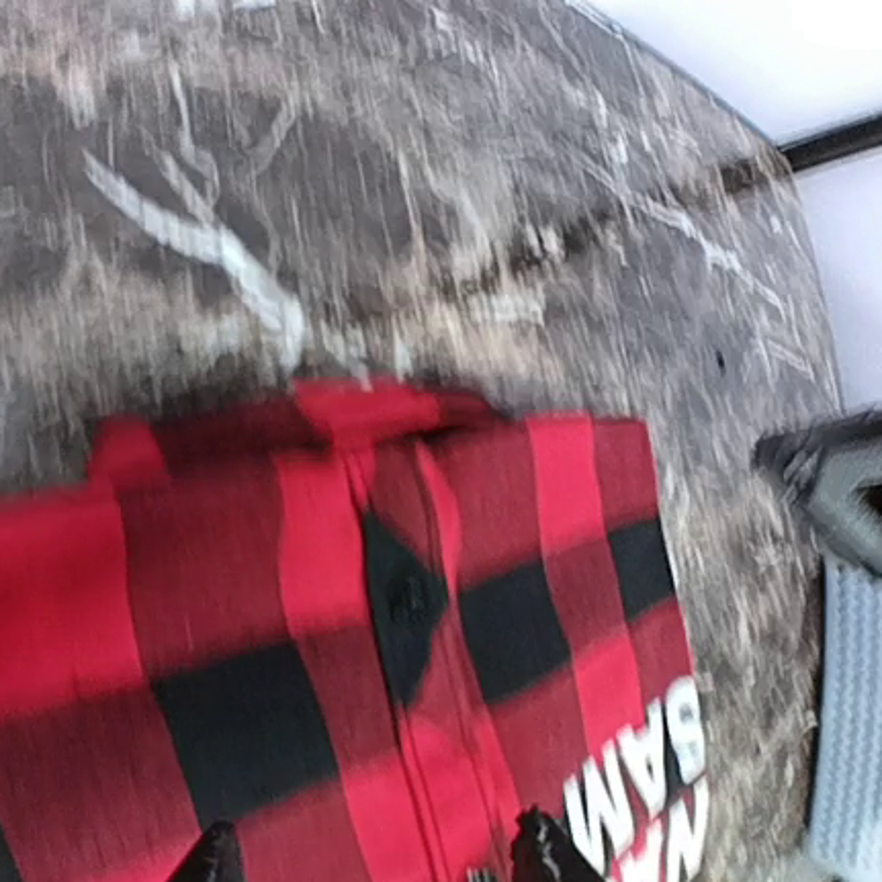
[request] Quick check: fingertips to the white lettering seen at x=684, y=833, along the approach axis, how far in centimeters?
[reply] 9.8
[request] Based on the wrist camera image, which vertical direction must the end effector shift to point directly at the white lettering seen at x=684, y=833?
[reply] down
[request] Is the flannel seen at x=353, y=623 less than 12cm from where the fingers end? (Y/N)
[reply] Y.
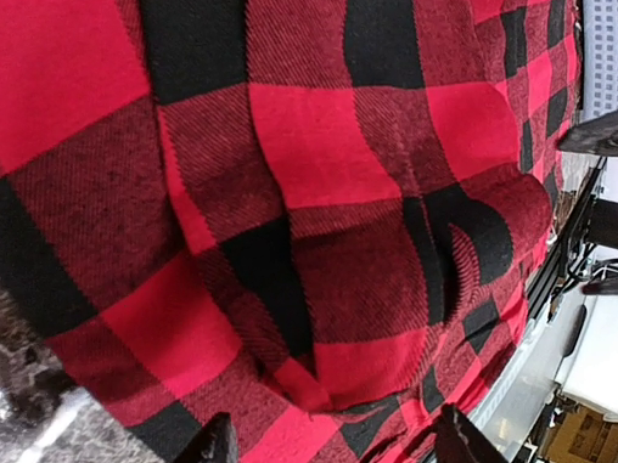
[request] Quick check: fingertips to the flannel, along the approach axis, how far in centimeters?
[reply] 4.2
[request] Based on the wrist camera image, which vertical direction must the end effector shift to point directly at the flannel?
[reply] up
